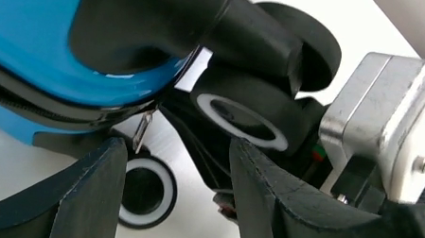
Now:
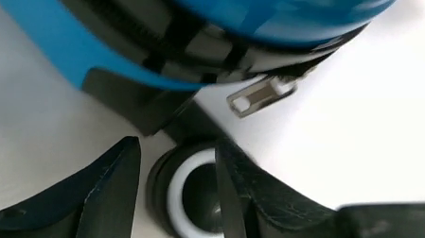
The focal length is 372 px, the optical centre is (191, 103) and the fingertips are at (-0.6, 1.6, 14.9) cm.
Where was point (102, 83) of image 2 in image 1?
[44, 140]
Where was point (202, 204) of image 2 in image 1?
[133, 196]
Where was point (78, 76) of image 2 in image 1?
[28, 139]
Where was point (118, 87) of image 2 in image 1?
[56, 140]
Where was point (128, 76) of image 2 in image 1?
[59, 132]
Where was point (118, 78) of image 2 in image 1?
[54, 134]
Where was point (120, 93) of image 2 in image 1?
[58, 143]
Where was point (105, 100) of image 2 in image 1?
[49, 148]
